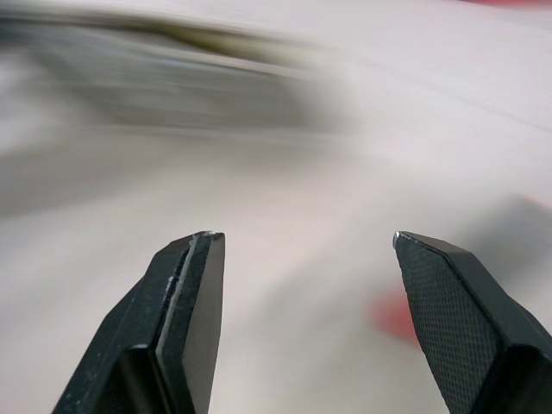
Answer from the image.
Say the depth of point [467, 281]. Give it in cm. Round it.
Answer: 7 cm
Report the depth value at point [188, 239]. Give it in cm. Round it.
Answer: 8 cm
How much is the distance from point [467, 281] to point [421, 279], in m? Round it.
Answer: 0.02 m
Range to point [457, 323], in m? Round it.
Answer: 0.07 m
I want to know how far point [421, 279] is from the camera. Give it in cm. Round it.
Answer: 8 cm
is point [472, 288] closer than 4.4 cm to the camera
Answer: no
